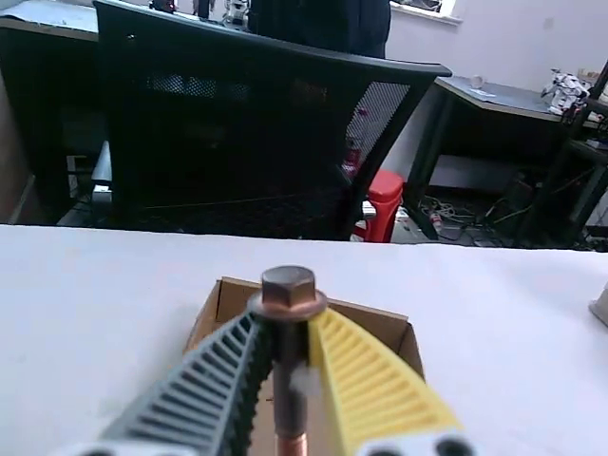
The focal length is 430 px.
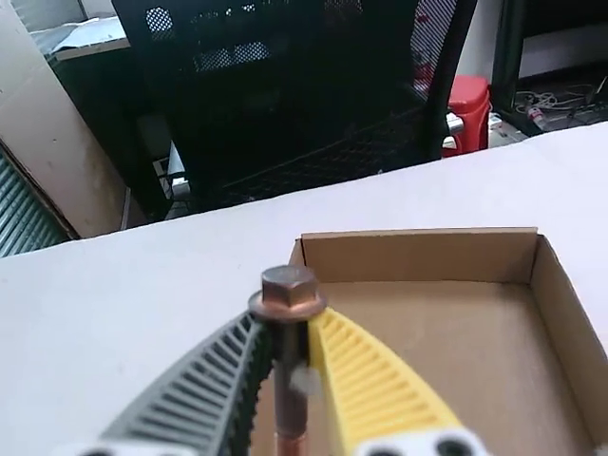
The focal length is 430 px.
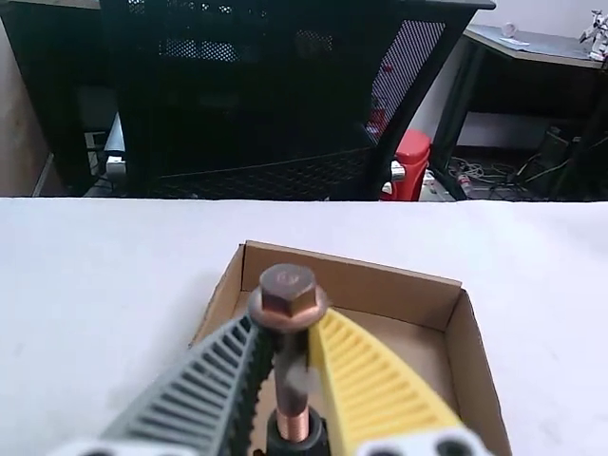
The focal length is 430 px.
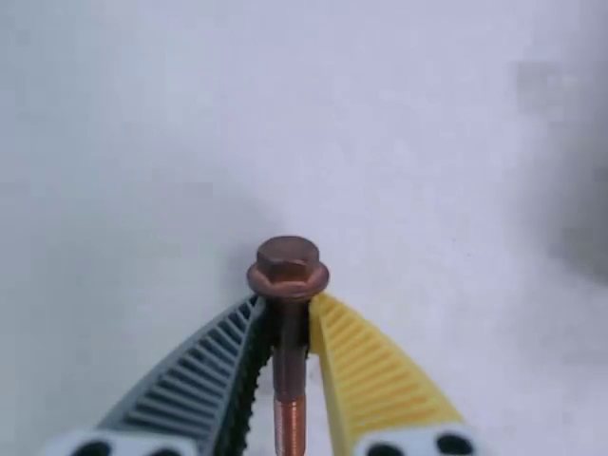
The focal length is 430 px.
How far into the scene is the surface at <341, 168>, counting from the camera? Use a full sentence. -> Seen from the camera, the surface at <341, 168> lies at a depth of 13.6 cm.
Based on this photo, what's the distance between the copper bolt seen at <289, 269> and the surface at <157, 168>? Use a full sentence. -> The surface at <157, 168> lies at a distance from the copper bolt seen at <289, 269> of about 6.0 cm.
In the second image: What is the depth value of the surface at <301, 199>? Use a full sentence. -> The estimated depth of the surface at <301, 199> from the camera is 41.6 cm.
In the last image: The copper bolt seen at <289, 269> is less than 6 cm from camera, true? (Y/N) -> N
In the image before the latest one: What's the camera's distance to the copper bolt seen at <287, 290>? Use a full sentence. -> The copper bolt seen at <287, 290> has a depth from the camera of 11.5 cm.
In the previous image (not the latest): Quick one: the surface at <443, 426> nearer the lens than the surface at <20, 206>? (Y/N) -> Y
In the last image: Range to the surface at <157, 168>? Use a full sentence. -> Looking through the camera, the surface at <157, 168> is about 14.2 cm away.
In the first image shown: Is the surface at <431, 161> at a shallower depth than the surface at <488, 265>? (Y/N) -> N
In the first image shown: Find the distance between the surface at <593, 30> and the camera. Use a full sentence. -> The estimated depth of the surface at <593, 30> from the camera is 194.7 cm.
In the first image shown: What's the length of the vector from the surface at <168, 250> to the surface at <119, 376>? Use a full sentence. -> distance from the surface at <168, 250> to the surface at <119, 376> is roughly 15.7 cm
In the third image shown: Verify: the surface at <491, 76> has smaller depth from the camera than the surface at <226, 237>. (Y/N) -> N
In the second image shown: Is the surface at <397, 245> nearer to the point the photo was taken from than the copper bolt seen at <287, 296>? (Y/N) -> N
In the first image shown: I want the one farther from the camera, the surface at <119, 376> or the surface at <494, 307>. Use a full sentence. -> Comparing the surface at <494, 307> and the surface at <119, 376>, the more distant object is the surface at <494, 307>.
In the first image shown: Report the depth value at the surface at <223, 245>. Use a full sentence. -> The surface at <223, 245> appears at a camera distance of 46.8 cm.
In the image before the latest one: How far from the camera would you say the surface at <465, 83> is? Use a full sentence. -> Relative to the camera, the surface at <465, 83> sits at a depth of 160.7 cm.
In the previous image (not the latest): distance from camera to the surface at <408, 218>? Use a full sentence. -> The estimated depth of the surface at <408, 218> from the camera is 41.1 cm.
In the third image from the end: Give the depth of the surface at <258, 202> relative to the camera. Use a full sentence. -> The estimated depth of the surface at <258, 202> from the camera is 41.9 cm.
